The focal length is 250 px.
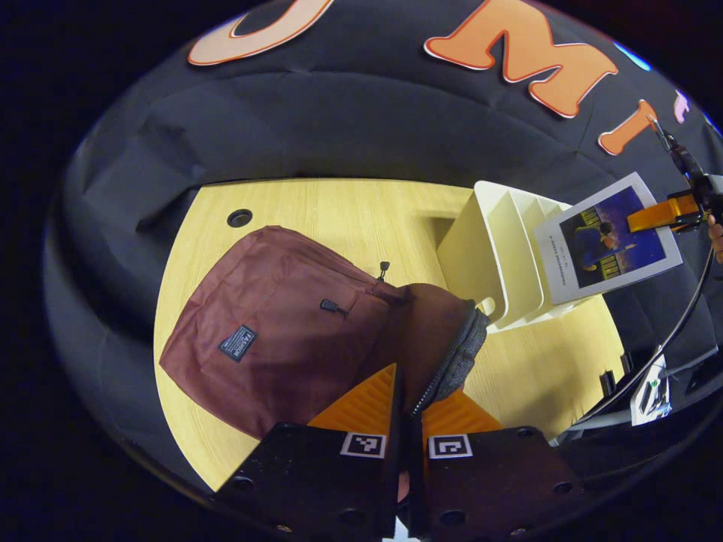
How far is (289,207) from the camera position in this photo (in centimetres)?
48.1

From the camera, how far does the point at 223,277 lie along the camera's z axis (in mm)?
302

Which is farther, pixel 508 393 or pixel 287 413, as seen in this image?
pixel 508 393

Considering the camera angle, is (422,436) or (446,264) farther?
(446,264)

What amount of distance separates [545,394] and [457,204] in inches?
22.44

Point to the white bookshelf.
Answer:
(501,256)

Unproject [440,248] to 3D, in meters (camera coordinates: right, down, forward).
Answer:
(0.157, -0.051, 0.459)

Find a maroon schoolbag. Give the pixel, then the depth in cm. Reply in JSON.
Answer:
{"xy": [275, 331], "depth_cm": 28.7}

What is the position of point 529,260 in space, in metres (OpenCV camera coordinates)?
(0.260, -0.021, 0.308)

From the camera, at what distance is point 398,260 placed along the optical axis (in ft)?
1.475

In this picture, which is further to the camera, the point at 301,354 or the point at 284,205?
the point at 284,205

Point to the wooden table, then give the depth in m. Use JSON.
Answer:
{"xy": [343, 210], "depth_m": 0.499}

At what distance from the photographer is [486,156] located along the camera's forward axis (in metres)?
0.446

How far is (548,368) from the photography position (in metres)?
0.359

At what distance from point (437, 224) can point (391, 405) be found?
495 millimetres

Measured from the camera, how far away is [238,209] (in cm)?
45.7

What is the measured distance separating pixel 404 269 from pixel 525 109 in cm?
45.4

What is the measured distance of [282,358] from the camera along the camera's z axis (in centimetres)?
27.0

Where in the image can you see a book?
(610,241)

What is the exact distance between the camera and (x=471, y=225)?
350 millimetres

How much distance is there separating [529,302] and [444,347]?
29.1cm
